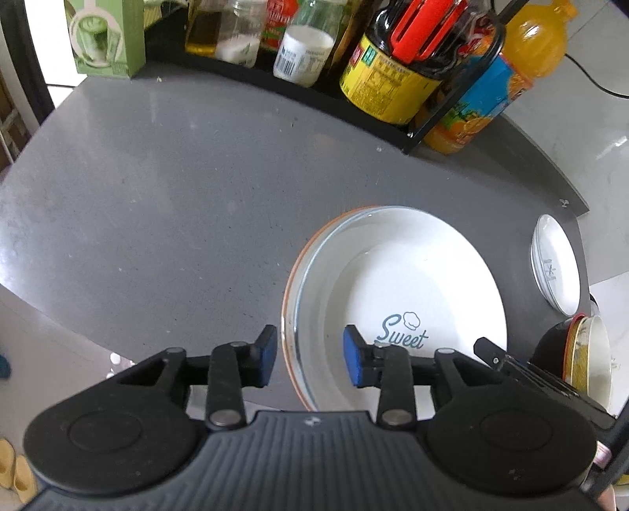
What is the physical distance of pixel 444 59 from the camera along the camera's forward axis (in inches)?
8.54

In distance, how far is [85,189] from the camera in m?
0.193

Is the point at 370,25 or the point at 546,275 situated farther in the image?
the point at 546,275

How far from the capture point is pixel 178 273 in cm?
20.4

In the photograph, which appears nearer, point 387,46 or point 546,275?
point 387,46

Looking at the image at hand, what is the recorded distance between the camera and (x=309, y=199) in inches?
10.22

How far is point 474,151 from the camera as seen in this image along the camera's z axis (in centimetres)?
39.2

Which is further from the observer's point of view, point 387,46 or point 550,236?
point 550,236

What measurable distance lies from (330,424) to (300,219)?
0.208 meters

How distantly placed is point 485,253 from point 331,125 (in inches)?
9.61

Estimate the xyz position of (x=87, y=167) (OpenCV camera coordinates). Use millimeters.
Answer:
(-207, -87, 198)

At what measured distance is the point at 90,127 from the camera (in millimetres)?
208

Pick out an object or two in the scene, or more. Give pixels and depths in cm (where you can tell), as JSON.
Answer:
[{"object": "grey counter", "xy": [157, 196], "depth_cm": 21.4}, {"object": "green box", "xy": [104, 37]}]

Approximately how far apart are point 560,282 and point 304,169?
18.59 inches

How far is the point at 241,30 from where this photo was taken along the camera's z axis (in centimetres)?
22.7

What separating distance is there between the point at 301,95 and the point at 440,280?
240mm

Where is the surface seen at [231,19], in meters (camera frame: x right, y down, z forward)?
(-0.083, -0.246, 0.211)

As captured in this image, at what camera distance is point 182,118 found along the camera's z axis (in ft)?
0.799
